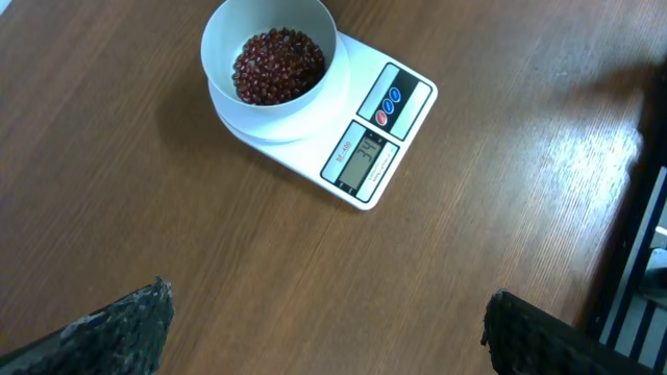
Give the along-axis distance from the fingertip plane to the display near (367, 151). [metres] 0.25 metres
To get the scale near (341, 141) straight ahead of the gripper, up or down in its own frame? down
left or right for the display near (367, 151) right
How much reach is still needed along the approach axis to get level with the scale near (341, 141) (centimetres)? 25 centimetres
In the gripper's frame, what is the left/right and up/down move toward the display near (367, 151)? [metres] 0.03 metres to the right / 0.04 metres down
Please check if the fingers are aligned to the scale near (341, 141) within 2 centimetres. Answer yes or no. no
